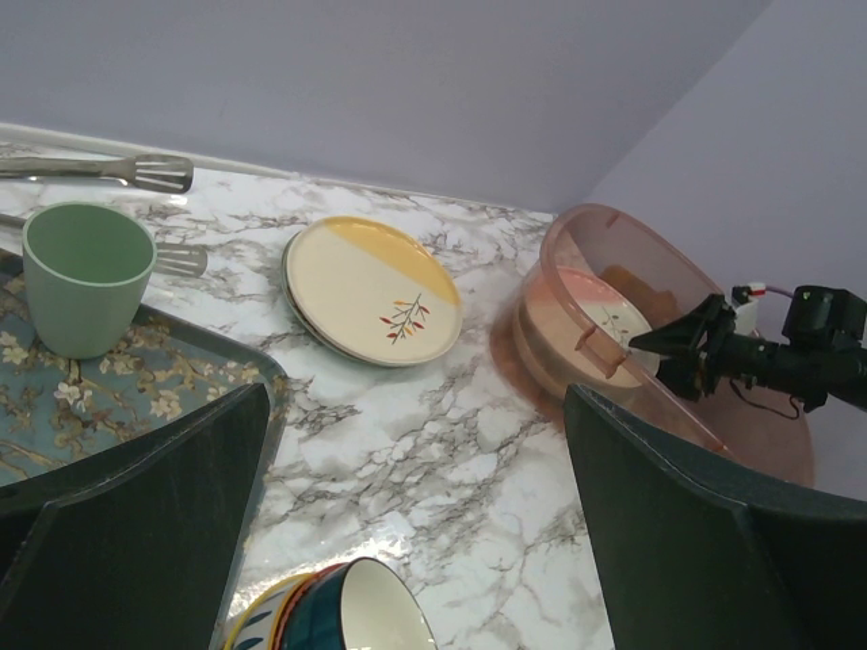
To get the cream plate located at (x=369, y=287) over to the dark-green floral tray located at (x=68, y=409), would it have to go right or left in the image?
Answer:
left
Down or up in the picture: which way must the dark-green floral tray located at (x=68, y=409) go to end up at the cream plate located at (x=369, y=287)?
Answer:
up
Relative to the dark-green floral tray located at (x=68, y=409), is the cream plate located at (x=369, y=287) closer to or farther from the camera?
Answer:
farther
